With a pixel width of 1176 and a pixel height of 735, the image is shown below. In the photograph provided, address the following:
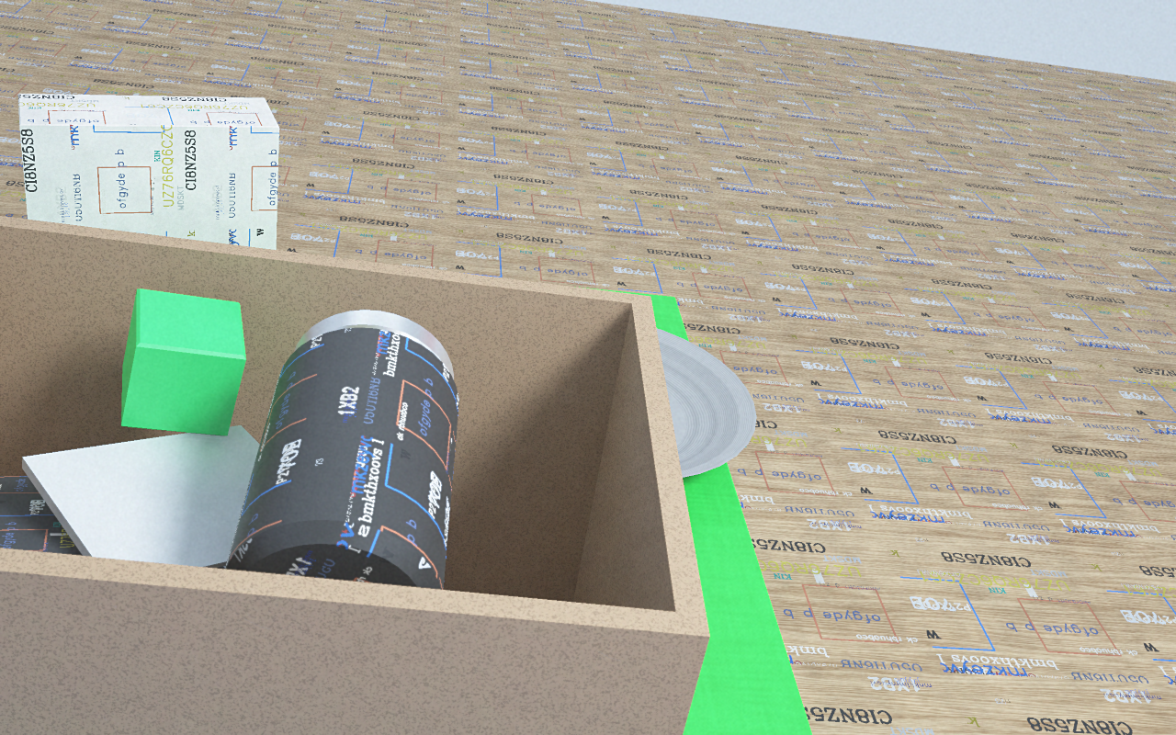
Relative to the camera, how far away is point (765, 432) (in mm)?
2244

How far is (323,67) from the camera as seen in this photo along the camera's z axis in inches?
143.72

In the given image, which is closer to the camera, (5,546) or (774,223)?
(5,546)

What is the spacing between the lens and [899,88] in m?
4.472

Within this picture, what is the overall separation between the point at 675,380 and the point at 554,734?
0.571 m

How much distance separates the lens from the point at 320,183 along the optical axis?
9.532ft

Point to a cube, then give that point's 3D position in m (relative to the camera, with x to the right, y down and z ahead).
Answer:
(182, 363), at (-0.190, -0.002, 0.561)

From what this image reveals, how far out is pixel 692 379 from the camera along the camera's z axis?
0.993 meters

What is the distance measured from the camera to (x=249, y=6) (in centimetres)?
407.3

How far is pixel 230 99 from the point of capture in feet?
2.848

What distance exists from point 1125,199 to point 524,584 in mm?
3544

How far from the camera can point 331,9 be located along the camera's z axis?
4.198 metres

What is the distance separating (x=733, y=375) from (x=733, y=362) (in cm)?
148.3

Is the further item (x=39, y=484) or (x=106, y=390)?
(x=106, y=390)

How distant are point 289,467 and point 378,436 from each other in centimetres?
3.6

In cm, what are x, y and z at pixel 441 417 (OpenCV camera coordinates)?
(-6.2, 2.1, 51.1)

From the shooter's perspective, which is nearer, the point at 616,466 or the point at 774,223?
the point at 616,466

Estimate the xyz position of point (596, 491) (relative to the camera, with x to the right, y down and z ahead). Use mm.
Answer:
(5, 71, 688)
